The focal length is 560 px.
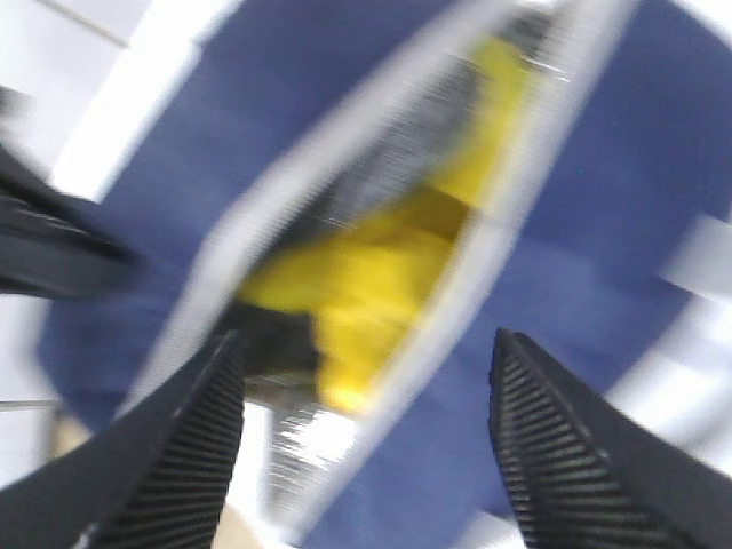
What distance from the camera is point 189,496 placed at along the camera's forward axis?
0.089m

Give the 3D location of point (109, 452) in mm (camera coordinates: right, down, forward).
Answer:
(-35, 27, 76)

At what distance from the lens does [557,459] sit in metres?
0.085

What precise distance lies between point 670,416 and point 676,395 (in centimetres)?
1.1

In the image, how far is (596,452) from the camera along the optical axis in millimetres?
75

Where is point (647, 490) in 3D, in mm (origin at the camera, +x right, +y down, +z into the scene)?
(33, 28, 66)

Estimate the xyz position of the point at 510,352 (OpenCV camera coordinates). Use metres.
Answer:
(0.027, 0.019, 0.106)

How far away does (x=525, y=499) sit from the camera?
10.0cm

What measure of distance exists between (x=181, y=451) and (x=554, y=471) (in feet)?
0.185

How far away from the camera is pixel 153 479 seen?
7.4cm

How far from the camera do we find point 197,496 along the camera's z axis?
9.2 centimetres

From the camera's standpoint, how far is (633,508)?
63mm

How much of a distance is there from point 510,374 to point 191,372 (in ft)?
0.190

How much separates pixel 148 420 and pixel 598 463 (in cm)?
6.3

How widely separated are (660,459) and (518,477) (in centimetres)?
3.4

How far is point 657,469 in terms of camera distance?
2.80 inches

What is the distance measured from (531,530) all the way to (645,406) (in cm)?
21.0

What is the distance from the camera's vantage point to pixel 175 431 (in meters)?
0.082
